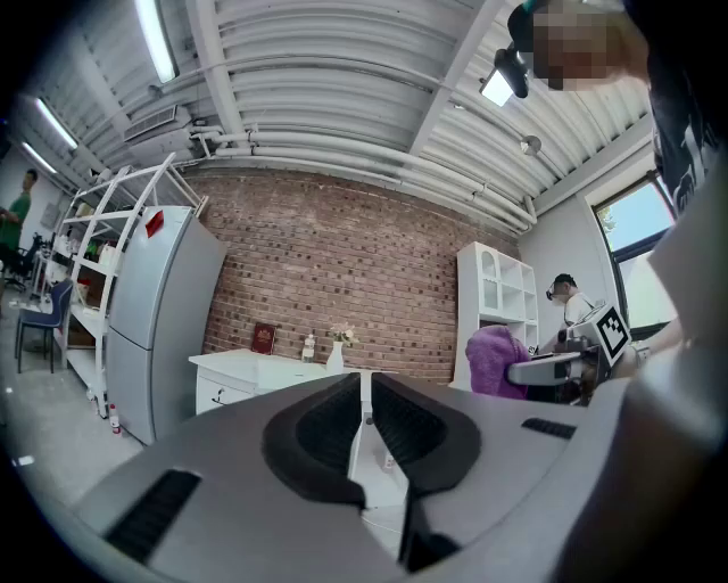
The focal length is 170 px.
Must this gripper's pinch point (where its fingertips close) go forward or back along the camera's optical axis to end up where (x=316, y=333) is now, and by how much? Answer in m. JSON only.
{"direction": "forward", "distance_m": 1.170}

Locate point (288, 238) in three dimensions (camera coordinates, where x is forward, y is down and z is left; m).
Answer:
(1.406, -0.450, 0.665)

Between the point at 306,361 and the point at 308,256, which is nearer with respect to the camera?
the point at 306,361

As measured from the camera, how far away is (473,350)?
0.661 feet

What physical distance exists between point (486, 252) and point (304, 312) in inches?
67.03

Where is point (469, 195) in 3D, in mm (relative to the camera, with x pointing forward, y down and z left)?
(1572, -1038, -1156)

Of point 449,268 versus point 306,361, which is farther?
point 449,268

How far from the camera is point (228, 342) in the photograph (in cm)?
112.3

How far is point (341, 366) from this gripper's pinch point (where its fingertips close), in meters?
0.96

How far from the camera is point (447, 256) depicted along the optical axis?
1.67 meters

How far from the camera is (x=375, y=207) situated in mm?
1647

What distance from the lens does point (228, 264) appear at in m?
1.25

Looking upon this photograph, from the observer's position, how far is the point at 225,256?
126.4 centimetres

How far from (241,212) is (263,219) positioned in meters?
0.27

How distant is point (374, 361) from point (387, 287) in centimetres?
62.6

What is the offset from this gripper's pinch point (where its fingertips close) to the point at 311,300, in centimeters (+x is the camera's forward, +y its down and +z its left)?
(121.8, 3.0, 42.8)

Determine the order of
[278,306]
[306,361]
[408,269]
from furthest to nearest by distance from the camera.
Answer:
[408,269], [278,306], [306,361]

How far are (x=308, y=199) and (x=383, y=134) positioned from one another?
3.497 ft

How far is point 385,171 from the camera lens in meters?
1.48

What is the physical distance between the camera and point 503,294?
1.51 meters

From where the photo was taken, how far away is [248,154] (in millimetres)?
1278

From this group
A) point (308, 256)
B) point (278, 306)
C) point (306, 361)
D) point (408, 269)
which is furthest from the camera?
point (408, 269)

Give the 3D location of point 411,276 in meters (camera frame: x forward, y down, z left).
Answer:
(1.538, -0.124, -0.434)

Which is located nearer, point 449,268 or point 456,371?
point 456,371

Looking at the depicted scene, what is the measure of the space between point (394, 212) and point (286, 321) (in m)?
1.46

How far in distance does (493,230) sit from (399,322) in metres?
1.91

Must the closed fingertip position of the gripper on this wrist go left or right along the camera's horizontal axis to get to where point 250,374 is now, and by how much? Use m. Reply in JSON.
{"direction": "left", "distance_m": 0.532}
